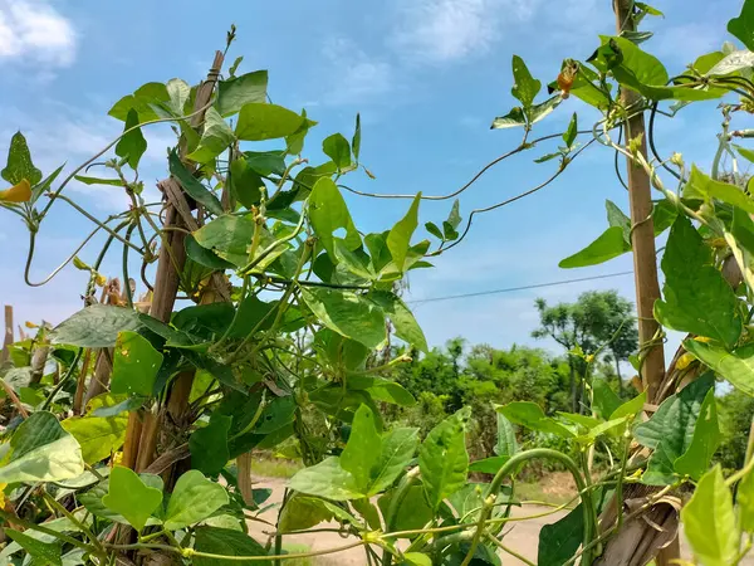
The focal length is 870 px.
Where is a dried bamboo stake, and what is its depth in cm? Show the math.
Location: (171, 271)
Endpoints: (141, 467), (216, 52)
Apparent size = sqrt((216 - 141)^2 + (467 - 52)^2) = 422 px
True size ≈ 49.1 cm
Distance from the camera = focal length * true size / apparent size = 870 * 49.1 / 422 = 101.2 cm
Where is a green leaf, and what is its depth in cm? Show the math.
Location: (696, 289)
Endpoints: (672, 225), (729, 349)
Apparent size = sqrt((729 - 672)^2 + (349 - 225)^2) = 136 px
True size ≈ 12.4 cm
Distance from the camera = focal length * true size / apparent size = 870 * 12.4 / 136 = 79.3 cm
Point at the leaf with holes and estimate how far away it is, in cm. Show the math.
Location: (445, 458)
Endpoints: (434, 508), (461, 409)
Apparent size = sqrt((461 - 434)^2 + (508 - 409)^2) = 103 px
True size ≈ 9.6 cm
Distance from the camera = focal length * true size / apparent size = 870 * 9.6 / 103 = 81.1 cm
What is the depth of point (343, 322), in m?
0.861
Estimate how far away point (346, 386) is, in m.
1.018
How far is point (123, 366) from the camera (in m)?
0.888
